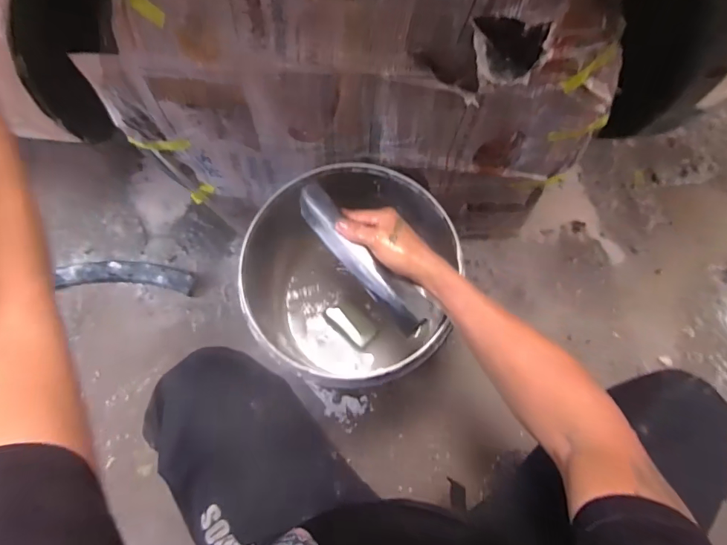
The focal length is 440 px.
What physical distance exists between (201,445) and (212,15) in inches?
21.27

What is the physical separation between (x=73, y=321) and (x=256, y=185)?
537 millimetres

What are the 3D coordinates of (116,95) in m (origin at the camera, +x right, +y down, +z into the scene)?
(-0.303, -0.217, 0.536)

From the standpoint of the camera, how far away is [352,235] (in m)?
0.55

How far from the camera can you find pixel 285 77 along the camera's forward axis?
1.617 feet

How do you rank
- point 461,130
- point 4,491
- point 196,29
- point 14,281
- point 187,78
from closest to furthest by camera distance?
point 4,491 → point 14,281 → point 196,29 → point 187,78 → point 461,130

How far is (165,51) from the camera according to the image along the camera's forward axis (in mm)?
468

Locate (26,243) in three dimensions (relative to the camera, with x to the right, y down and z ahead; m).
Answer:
(-0.218, -0.019, 0.285)

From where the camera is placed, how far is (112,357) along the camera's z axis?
2.991 feet

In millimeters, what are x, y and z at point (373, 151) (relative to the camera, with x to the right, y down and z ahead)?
(14, -174, 628)

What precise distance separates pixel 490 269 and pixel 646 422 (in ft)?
1.60

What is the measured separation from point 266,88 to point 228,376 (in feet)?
1.35

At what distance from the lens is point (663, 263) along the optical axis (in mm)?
948

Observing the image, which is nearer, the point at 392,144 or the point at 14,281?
the point at 14,281

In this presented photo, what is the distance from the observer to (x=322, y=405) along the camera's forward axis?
0.87m

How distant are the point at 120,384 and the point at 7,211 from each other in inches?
28.71

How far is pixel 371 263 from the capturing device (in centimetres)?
55.0

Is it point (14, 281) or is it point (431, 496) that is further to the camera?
point (431, 496)

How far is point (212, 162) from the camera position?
0.66m

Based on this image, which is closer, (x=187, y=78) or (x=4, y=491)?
(x=4, y=491)

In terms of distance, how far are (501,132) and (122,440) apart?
87.4 centimetres

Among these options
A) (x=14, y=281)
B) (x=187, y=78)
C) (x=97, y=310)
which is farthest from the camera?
(x=97, y=310)

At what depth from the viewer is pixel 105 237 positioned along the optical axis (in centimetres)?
97.6
